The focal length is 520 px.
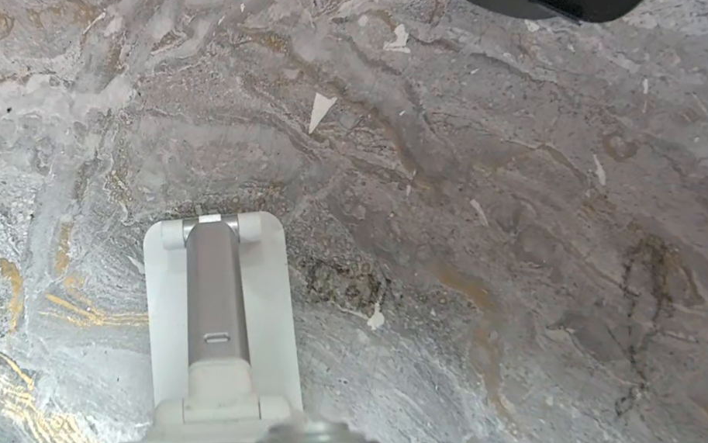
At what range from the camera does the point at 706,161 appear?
292 mm

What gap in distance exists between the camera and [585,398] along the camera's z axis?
27.4 cm

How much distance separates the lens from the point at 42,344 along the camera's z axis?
22.0 centimetres

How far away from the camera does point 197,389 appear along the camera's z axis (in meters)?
0.169

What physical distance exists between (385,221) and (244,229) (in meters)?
0.066

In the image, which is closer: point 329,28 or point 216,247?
point 216,247

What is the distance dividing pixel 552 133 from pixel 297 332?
0.474 feet

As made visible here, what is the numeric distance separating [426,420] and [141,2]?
0.227m

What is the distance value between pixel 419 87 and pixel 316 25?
56 mm

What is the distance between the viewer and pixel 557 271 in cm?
27.5

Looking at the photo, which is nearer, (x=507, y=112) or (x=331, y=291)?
(x=331, y=291)

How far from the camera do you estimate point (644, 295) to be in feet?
0.926

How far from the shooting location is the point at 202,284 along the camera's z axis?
0.195 meters

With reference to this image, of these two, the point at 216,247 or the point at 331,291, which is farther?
the point at 331,291

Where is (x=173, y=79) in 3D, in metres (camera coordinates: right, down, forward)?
(-0.087, -0.065, 0.241)

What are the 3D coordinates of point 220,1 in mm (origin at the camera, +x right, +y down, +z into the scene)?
(-65, -103, 248)

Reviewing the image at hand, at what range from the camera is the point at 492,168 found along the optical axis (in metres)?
0.272

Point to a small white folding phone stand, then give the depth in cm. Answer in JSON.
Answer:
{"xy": [218, 320], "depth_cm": 18.6}
